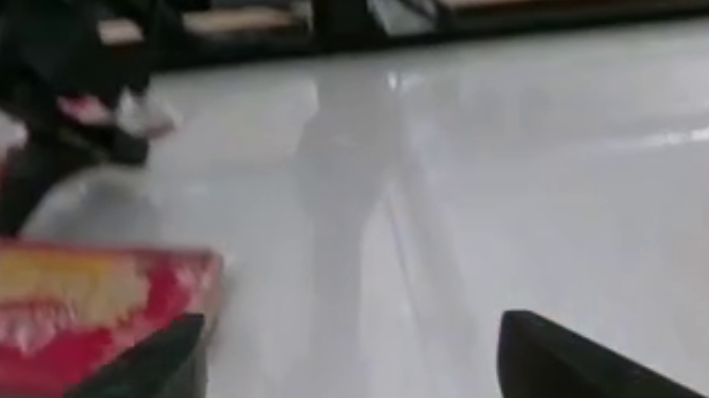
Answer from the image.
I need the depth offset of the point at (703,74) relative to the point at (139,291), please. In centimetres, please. 22.4
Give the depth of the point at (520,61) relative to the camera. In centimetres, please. 59.1
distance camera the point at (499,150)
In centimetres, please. 46.0
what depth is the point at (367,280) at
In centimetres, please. 35.0
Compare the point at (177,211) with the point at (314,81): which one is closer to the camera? point at (177,211)
